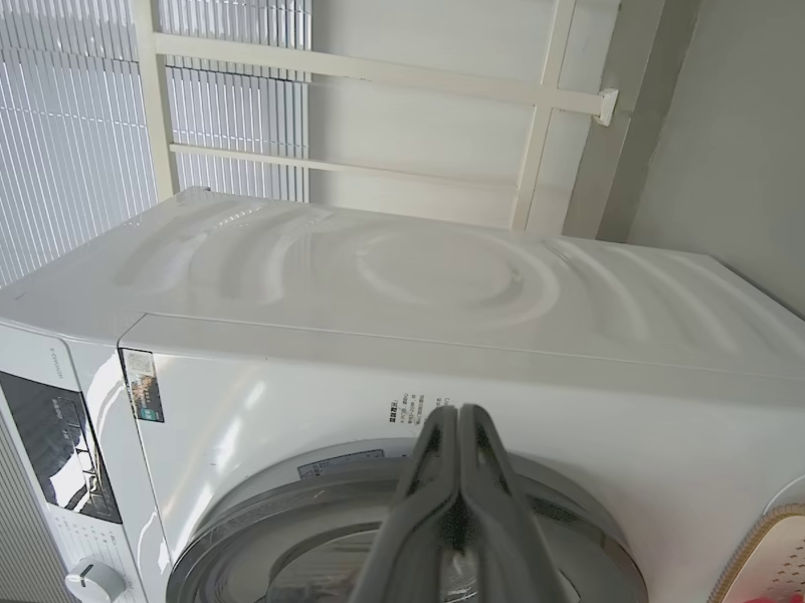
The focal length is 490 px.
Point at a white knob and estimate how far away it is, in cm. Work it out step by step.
Pixel: (93, 583)
Endpoints: (72, 568), (116, 597)
Size in pixels = √((116 - 72)² + (597 - 568)²) = 53 px
Real size ≈ 5.7 cm
Depth = focal length × real size / size in pixels = 490 × 5.7 / 53 = 52.7 cm
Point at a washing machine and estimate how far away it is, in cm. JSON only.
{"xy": [227, 357], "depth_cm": 38.3}
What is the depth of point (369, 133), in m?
1.117
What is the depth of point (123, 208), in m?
1.186
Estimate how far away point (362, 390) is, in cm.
39.3
